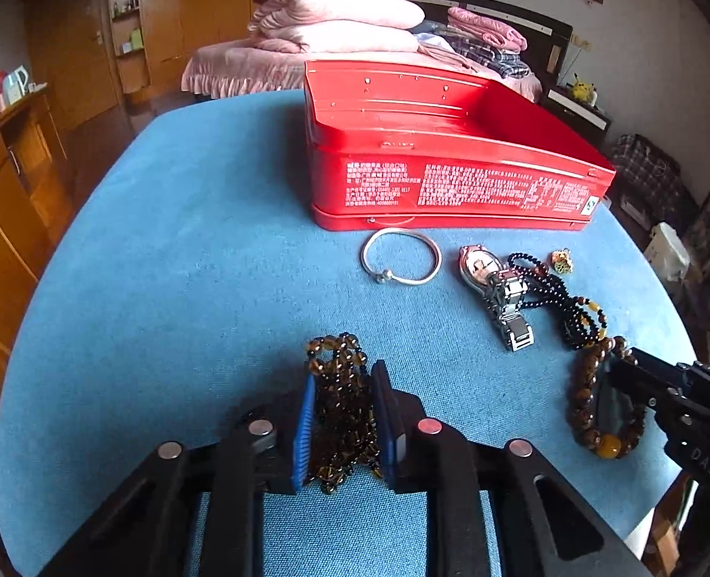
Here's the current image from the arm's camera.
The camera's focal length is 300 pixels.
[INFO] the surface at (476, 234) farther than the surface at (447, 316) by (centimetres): 4.3
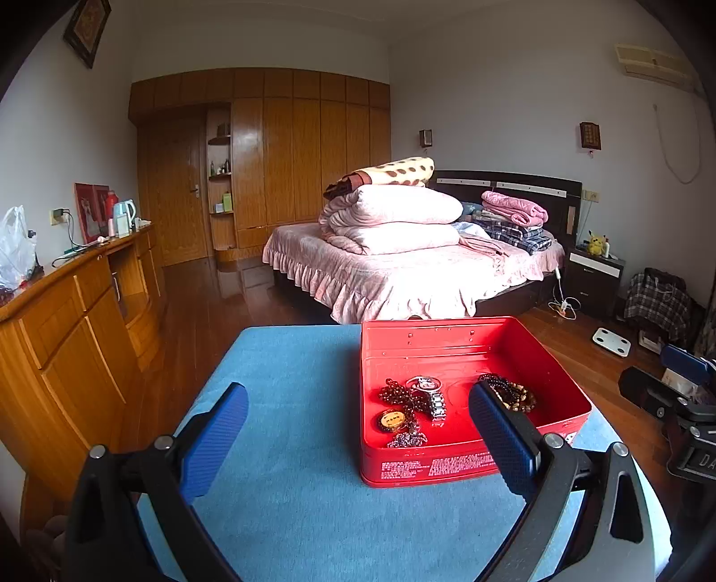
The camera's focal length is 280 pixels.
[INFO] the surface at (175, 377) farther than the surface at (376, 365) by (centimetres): 72.2
